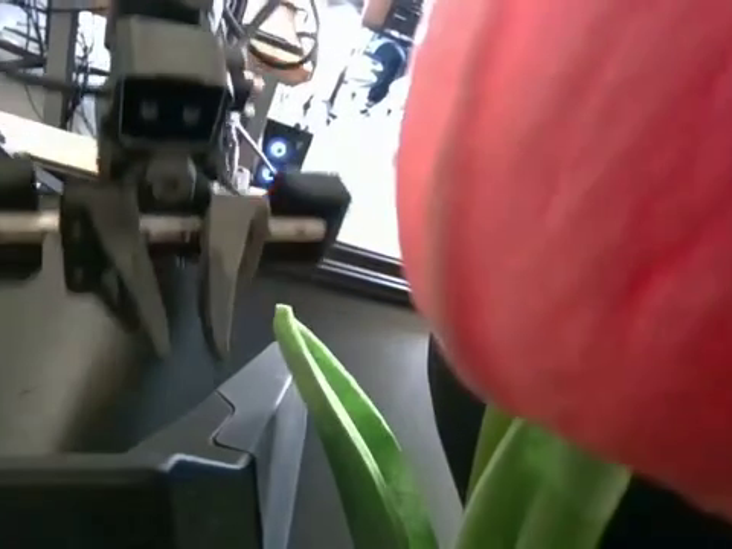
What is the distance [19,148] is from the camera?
1.652ft

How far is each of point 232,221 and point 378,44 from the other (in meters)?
3.898

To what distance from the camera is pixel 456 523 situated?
375 mm

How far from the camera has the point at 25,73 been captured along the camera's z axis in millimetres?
2275

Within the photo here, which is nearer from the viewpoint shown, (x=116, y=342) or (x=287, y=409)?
(x=287, y=409)

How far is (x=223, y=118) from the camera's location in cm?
22.1

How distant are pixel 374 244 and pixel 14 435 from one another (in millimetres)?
456

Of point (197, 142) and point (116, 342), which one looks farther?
point (116, 342)

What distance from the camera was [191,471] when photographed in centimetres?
3.7

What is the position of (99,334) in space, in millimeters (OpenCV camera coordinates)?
(-210, 47, 376)

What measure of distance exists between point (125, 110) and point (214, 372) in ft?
0.805

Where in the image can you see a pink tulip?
[610,229]

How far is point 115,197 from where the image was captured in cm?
19.4

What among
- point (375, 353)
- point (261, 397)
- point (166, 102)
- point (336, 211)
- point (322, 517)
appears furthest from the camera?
point (375, 353)

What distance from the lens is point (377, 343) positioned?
20.39 inches

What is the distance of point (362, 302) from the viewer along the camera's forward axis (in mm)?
569

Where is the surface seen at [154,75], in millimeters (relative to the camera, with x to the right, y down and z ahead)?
(-85, -80, 191)

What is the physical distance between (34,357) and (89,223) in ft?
0.685
